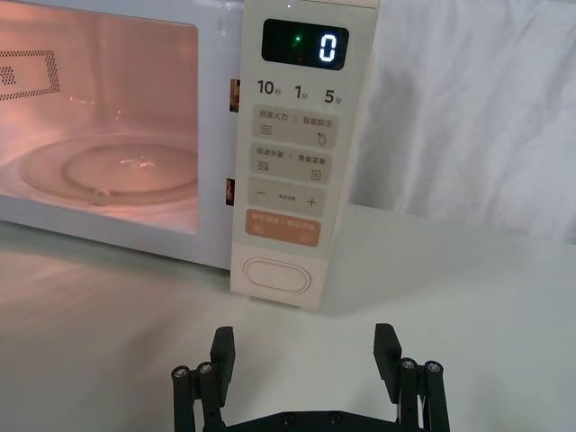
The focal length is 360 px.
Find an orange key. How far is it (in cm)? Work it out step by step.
Pixel: (284, 228)
Opposite edges: (246, 221), (319, 234)
Size in pixels = √((319 − 246)² + (234 − 221)²) = 74 px
True size ≈ 5.9 cm
Distance = focal length × true size / size in pixels = 360 × 5.9 / 74 = 28.7 cm
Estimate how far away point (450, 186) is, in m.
0.589
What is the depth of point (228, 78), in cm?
23.7
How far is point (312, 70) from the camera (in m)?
0.224
